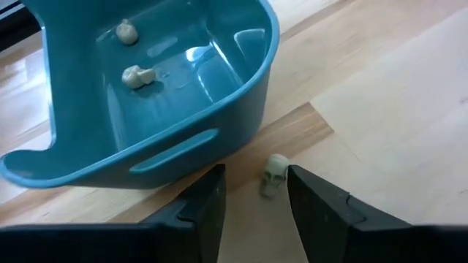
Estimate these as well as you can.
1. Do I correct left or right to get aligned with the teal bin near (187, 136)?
It's left for the teal bin near (187, 136).
